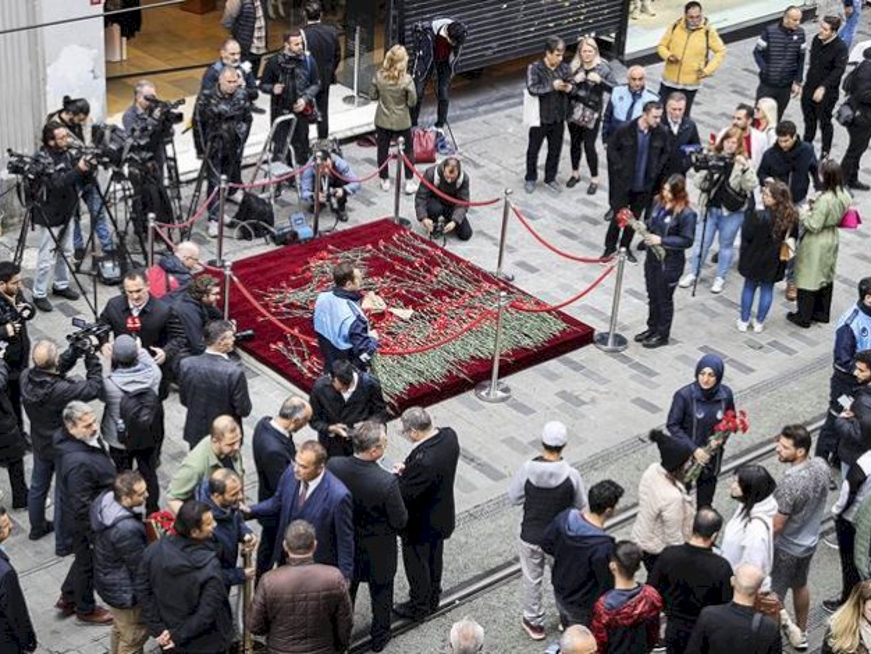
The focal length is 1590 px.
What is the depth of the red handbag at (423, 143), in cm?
1725.0
